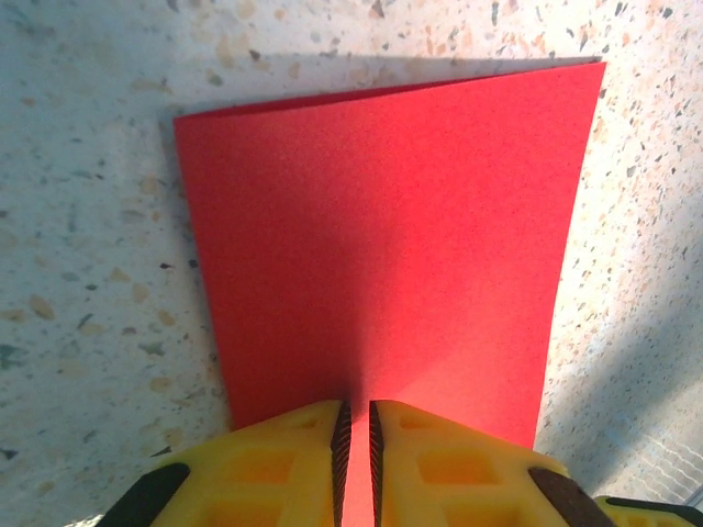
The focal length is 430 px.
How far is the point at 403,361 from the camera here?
3.73 inches

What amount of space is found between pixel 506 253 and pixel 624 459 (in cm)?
21.1

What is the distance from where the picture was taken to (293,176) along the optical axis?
6.6cm

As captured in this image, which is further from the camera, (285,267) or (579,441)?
(579,441)

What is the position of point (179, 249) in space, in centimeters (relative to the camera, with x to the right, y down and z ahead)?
(-2.5, -0.2, 6.1)

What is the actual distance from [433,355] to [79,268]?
73 mm

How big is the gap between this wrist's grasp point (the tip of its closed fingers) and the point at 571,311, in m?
0.081

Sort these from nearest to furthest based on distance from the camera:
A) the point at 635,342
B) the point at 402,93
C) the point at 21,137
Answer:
the point at 21,137
the point at 402,93
the point at 635,342

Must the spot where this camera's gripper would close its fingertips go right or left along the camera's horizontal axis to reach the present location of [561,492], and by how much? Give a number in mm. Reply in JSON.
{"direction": "right", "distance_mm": 27}

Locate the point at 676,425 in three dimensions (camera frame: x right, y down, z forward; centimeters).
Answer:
(20.9, 10.5, 27.3)

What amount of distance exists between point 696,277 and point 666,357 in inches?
1.77

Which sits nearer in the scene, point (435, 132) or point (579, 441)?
point (435, 132)

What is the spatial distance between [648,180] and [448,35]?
95 millimetres

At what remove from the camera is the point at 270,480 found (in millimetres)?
67

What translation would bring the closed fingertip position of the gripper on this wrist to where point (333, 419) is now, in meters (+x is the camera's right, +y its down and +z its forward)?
(-0.005, -0.005, -0.014)

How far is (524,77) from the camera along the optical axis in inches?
3.24

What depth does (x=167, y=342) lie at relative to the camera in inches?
2.56

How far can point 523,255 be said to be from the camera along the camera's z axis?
10.3 cm

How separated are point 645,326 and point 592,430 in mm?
52

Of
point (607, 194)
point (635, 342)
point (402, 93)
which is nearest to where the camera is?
point (402, 93)

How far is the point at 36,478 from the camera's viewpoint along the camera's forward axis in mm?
62

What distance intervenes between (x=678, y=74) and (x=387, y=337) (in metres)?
0.109

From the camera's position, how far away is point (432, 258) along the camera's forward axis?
8.7cm

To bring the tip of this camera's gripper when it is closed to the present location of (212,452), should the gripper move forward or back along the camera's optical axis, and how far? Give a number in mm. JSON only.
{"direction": "back", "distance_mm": 26}

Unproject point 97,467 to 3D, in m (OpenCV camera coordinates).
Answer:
(-0.040, 0.032, 0.066)

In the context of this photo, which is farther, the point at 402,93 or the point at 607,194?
the point at 607,194

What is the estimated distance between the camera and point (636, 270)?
149 millimetres
